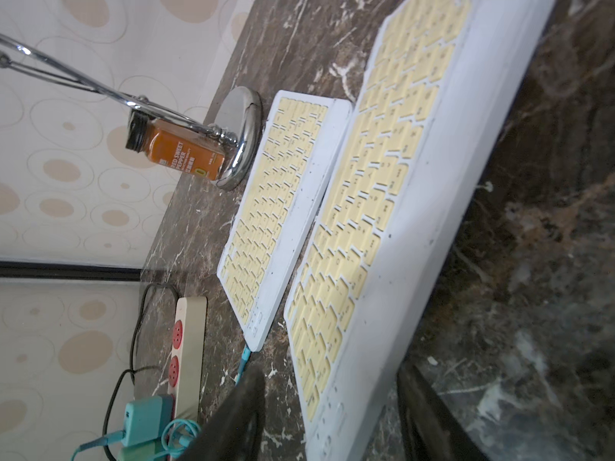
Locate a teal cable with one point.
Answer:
(246, 360)

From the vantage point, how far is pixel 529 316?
107 mm

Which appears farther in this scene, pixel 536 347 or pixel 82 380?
pixel 82 380

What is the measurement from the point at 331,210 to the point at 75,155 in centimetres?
67.9

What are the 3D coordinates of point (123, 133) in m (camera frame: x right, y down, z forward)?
(-0.400, -0.199, 0.605)

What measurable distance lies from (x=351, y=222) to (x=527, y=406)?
0.119m

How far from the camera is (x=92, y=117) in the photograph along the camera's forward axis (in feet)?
1.861

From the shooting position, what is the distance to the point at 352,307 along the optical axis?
0.469 ft

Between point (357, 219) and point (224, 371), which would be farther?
point (224, 371)

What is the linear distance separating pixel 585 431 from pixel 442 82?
0.491 feet

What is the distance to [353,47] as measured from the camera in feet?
0.748

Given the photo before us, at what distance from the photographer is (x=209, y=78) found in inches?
22.32

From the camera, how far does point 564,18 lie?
11.1 centimetres

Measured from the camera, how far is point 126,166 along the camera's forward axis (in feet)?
2.156

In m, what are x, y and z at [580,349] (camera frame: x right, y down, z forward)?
(0.109, 0.045, 0.093)

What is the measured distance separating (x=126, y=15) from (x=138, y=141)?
31.3 centimetres

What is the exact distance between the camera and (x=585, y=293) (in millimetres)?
94

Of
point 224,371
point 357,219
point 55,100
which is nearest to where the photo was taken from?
point 357,219
